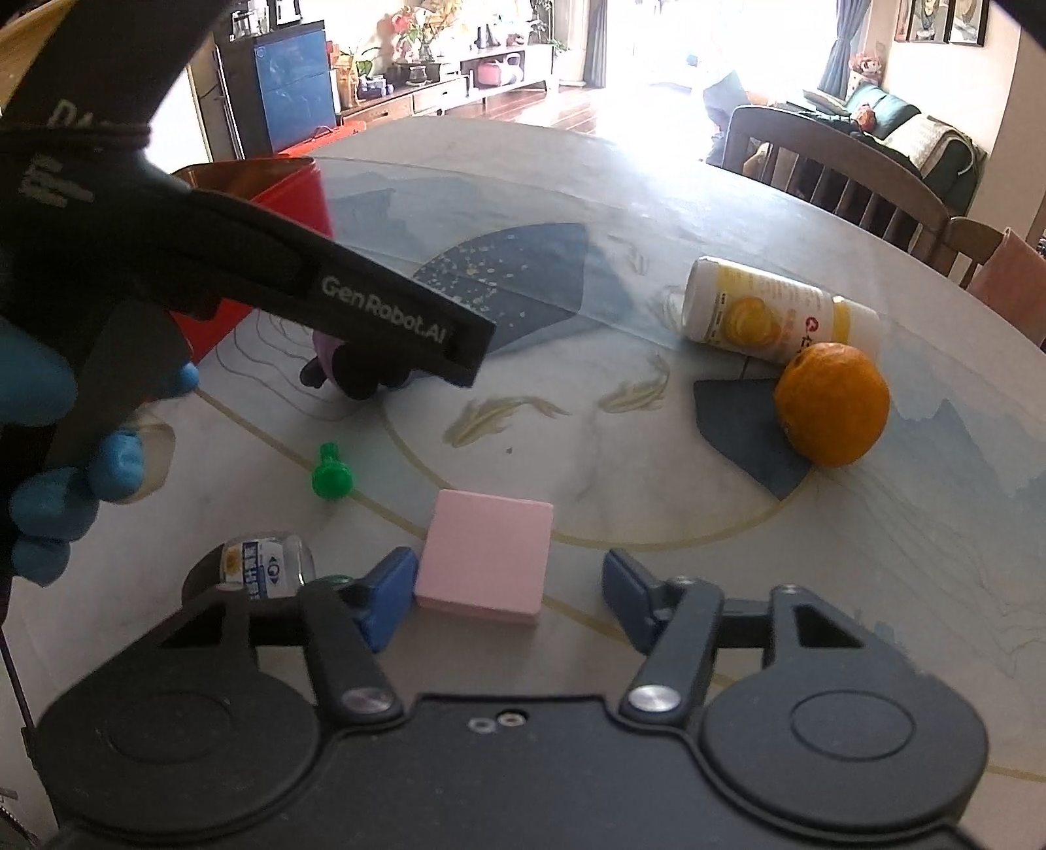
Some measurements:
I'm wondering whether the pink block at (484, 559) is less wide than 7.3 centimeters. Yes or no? Yes.
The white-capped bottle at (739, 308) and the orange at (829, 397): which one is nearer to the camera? The orange.
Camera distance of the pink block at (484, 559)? 15.6 centimeters.
